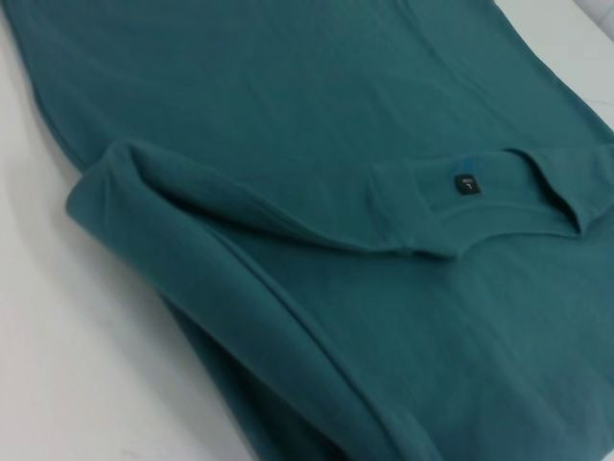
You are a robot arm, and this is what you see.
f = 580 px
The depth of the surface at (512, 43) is 24.1 inches.
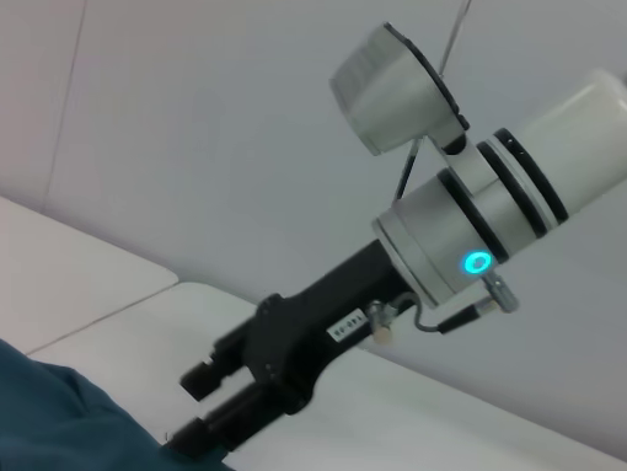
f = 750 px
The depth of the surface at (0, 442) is 17.8 inches.
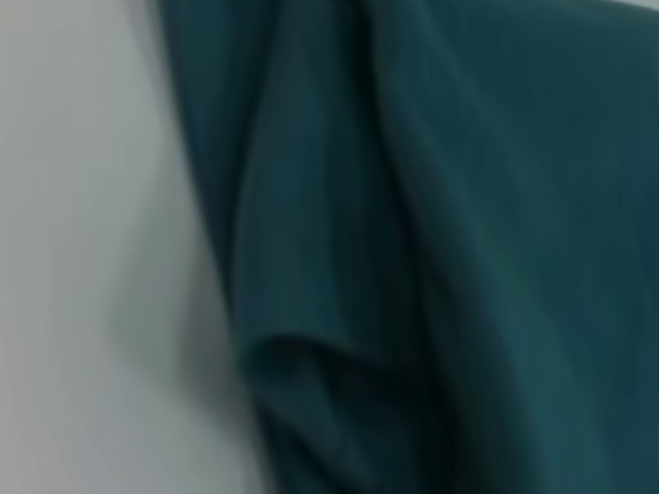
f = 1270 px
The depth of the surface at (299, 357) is 9.8 inches.
